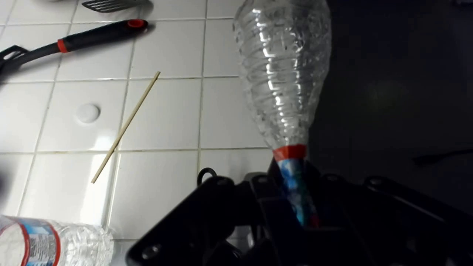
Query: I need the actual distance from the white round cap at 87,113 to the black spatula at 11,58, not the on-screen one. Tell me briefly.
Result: Around 16.3 centimetres, point to point.
